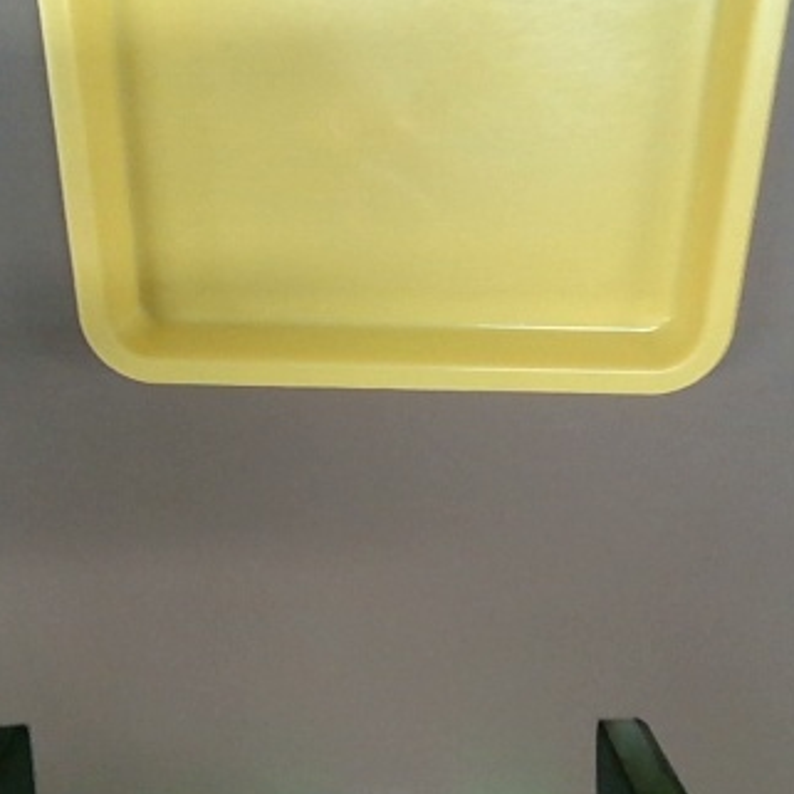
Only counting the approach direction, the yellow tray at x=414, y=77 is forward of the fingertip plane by 0.319m.
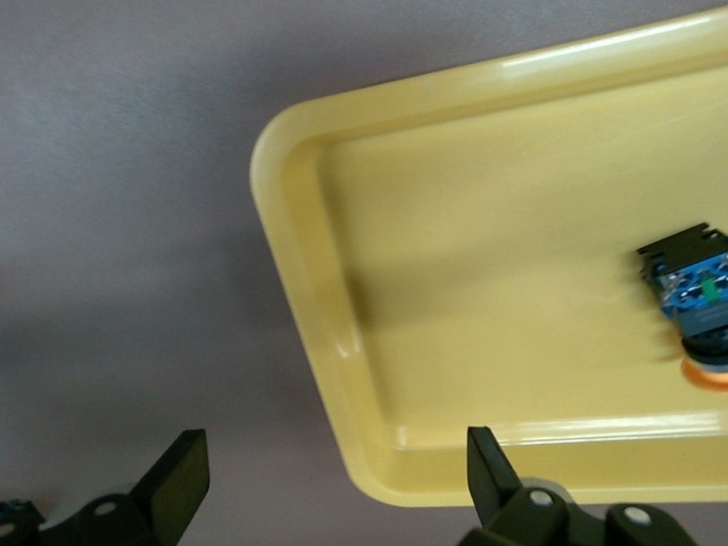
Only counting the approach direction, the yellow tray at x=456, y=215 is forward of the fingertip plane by 0.073m.
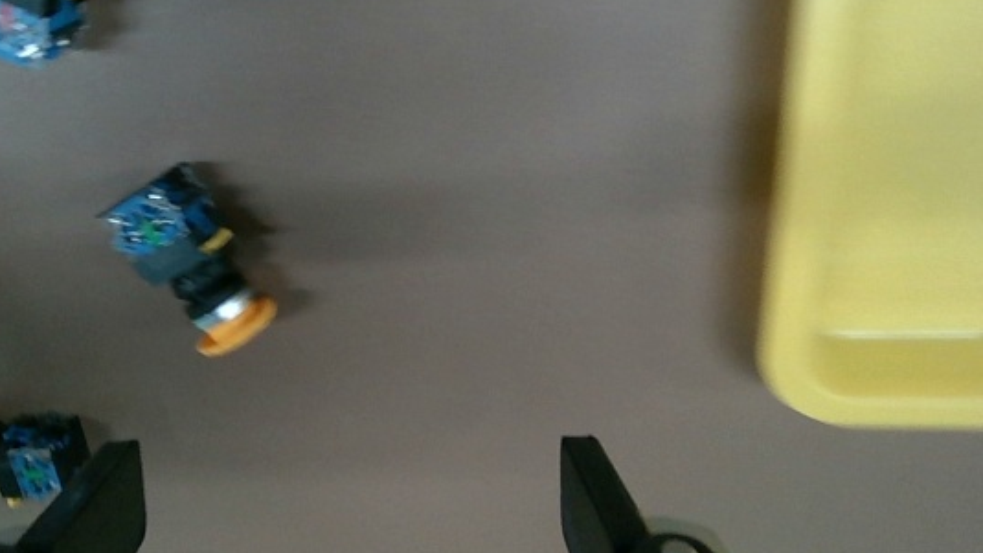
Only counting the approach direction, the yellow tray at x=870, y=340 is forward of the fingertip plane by 0.130m.
